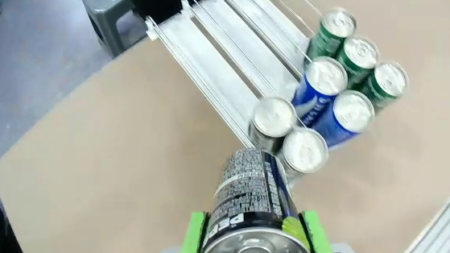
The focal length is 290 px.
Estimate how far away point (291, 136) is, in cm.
33.3
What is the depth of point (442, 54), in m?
0.54
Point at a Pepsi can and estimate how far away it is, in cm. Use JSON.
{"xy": [347, 117], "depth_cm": 32.9}
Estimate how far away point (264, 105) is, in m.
0.34
